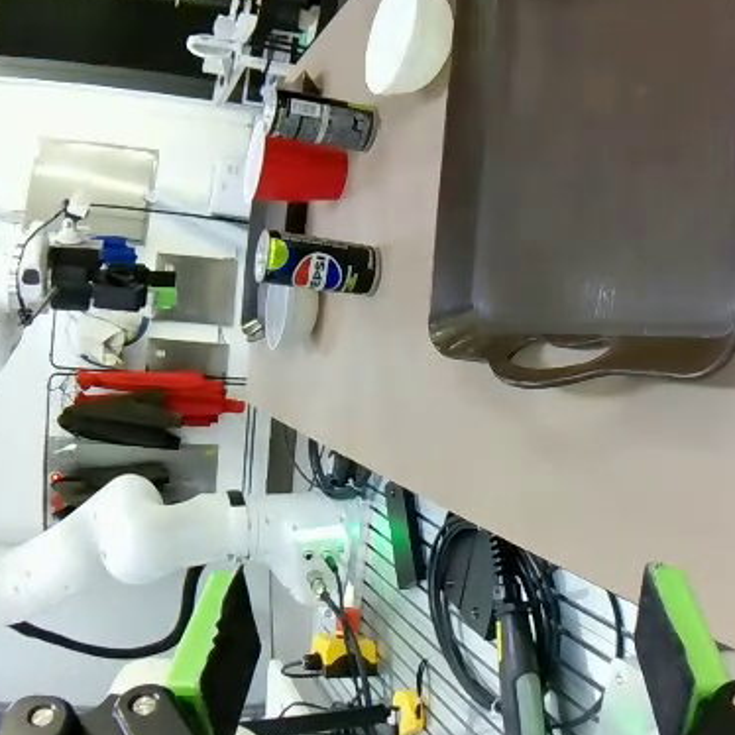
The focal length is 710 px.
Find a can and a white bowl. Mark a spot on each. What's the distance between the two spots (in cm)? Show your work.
Can: pixel (305, 262), depth ≈ 65.6 cm
White bowl: pixel (411, 32), depth ≈ 53.0 cm
Gap across the image ≈ 19.9 cm
Depth gap = 65.6 - 53.0 = 12.6 cm
Straight-line distance = √(gap across the image² + depth gap²) = √(19.9² + 12.6²) = 23.6 cm
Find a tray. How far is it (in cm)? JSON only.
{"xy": [594, 226], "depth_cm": 38.5}
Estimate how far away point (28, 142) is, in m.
3.894
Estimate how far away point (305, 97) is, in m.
0.692
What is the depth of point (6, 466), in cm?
397.3
